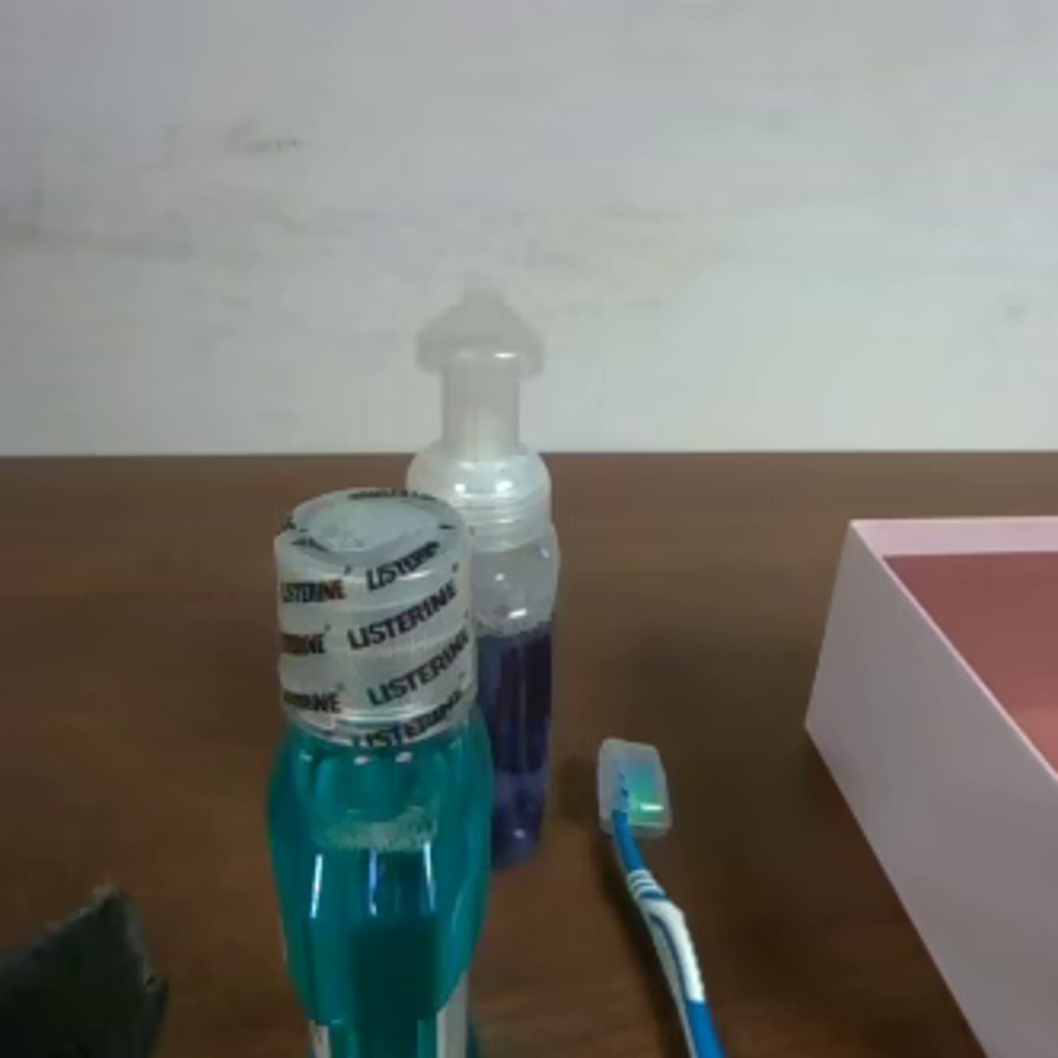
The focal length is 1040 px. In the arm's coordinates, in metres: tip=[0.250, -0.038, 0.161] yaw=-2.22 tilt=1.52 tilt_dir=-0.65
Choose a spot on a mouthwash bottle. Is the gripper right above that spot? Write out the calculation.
Mouthwash bottle: pixel (380, 782)
Where the gripper would land: below the picture
Gap right in the picture ≈ -0.041 m
Gap up in the picture ≈ 0.062 m
Picture right, in the arm's axes = (cos(yaw), sin(yaw)) = (cos(-2.22), sin(-2.22)) = (-0.605, -0.797)
Picture up, in the arm's axes = (-sin(yaw), cos(yaw)) = (0.797, -0.605)
Move = gap right · picture right + gap up · picture up = -0.041 · (-0.605, -0.797) + 0.062 · (0.797, -0.605) = (0.074, -0.005) m
Target = tip + move = (0.250, -0.038) + (0.074, -0.005) = (0.324, -0.043) m
Distance to move = √(0.074² + (-0.005)²) = 0.074 m
Lined up (within 0.02 m)? 0.074 ≥ 0.02, so no
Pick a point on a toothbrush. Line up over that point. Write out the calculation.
Toothbrush: pixel (635, 814)
Where the gripper would land: below the picture
Gap right in the picture ≈ 0.008 m
Gap up in the picture ≈ 0.199 m
Picture right, in the arm's axes = (cos(yaw), sin(yaw)) = (cos(-2.22), sin(-2.22)) = (-0.605, -0.797)
Picture up, in the arm's axes = (-sin(yaw), cos(yaw)) = (0.797, -0.605)
Move = gap right · picture right + gap up · picture up = 0.008 · (-0.605, -0.797) + 0.199 · (0.797, -0.605) = (0.154, -0.127) m
Target = tip + move = (0.250, -0.038) + (0.154, -0.127) = (0.404, -0.165) m
Distance to move = √(0.154² + (-0.127)²) = 0.200 m
Already lined up (within 0.02 m)? 0.200 ≥ 0.02, so no
